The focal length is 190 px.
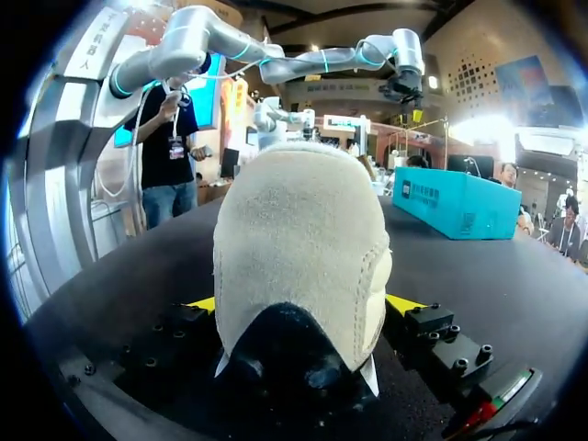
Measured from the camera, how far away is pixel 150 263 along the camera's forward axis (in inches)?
7.89

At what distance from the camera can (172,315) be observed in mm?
65

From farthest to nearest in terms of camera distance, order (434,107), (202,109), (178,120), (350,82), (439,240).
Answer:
(350,82)
(434,107)
(202,109)
(178,120)
(439,240)

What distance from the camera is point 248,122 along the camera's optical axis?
15.161 feet

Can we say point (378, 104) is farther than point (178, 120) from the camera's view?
Yes

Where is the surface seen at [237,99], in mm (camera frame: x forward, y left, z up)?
(4067, 1835, 3333)

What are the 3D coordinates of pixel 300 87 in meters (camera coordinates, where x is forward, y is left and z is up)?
(5.574, 0.221, 4.896)

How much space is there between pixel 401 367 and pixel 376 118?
7.207m

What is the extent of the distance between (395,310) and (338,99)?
23.594 feet

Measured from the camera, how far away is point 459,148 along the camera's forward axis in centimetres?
413.4

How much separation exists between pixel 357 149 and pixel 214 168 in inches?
125.35

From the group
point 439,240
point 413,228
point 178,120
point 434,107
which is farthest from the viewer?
point 434,107

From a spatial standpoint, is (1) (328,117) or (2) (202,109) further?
(1) (328,117)

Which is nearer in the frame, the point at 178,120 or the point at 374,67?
the point at 374,67

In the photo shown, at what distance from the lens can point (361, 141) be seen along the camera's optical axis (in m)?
2.513

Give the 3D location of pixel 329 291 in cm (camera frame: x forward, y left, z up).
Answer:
(4.8, -0.6, -1.7)

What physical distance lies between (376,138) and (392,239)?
6.657 metres

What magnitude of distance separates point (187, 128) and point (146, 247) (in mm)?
1009

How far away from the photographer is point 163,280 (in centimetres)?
17.1

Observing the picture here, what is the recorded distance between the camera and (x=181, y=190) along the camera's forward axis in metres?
0.948

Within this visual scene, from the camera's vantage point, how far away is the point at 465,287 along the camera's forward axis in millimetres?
173

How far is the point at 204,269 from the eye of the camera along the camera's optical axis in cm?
20.8

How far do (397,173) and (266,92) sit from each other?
6.538 meters
